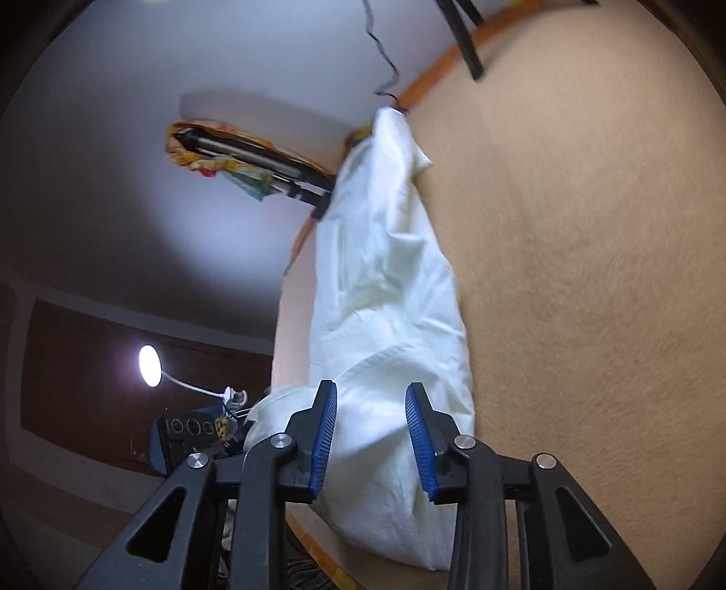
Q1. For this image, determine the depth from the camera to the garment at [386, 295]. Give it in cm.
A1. around 20.3 centimeters

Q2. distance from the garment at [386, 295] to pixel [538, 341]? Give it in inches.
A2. around 4.5 inches

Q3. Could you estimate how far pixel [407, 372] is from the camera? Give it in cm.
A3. around 13.7 centimeters

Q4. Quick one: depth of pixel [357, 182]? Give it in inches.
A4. around 13.3 inches

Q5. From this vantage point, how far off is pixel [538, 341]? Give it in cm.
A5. around 11.7 centimeters

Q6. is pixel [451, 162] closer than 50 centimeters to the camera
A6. yes

